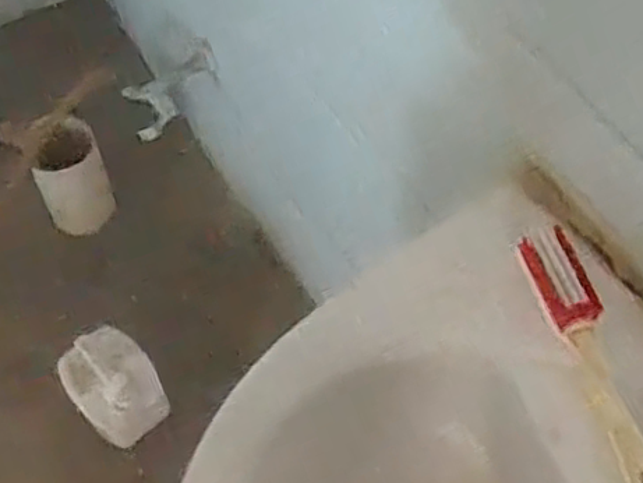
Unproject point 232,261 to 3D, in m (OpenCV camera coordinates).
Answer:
(-0.156, 0.035, 1.493)

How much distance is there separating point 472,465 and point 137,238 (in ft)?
3.239

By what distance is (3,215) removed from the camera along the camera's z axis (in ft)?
4.591

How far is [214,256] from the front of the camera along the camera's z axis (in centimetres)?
149.0

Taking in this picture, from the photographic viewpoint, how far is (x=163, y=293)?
4.888 ft

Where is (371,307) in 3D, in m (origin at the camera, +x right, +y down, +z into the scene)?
(0.036, 0.047, 0.606)

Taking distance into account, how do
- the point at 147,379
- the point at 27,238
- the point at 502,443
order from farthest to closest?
the point at 27,238 > the point at 147,379 > the point at 502,443

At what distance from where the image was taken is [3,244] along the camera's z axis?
1410 mm

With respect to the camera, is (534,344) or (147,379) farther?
(147,379)

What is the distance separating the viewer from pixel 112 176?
1.413 metres

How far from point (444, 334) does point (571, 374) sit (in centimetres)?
8.8

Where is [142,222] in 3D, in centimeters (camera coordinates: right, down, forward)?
(-30.4, -3.2, 145.9)

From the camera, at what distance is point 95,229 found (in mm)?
1411

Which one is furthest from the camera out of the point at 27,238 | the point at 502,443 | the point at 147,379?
the point at 27,238

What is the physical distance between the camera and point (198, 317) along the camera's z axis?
149.6cm

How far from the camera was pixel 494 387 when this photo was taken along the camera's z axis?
584 millimetres

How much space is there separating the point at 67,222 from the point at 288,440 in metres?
0.903

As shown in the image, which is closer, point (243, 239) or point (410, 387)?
point (410, 387)

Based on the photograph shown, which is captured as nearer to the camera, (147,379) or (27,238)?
(147,379)

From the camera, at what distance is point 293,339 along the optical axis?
1.979 feet

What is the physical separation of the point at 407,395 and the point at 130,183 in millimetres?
939

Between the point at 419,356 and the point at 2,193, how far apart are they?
0.999 metres

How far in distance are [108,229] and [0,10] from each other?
0.382 meters
